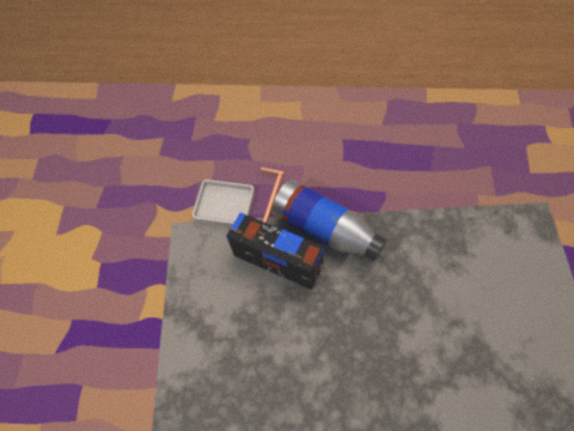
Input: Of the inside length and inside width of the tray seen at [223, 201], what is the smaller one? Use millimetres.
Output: Approx. 53 mm
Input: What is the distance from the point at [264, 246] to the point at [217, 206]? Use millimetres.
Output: Approx. 121 mm
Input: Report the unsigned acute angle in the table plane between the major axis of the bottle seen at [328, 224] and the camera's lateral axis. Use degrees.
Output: Approx. 34 deg
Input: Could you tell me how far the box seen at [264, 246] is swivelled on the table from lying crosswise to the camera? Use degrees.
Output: Approx. 26 deg
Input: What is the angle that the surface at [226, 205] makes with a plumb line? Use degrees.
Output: Approx. 90 deg
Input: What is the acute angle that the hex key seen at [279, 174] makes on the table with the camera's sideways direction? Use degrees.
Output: Approx. 75 deg
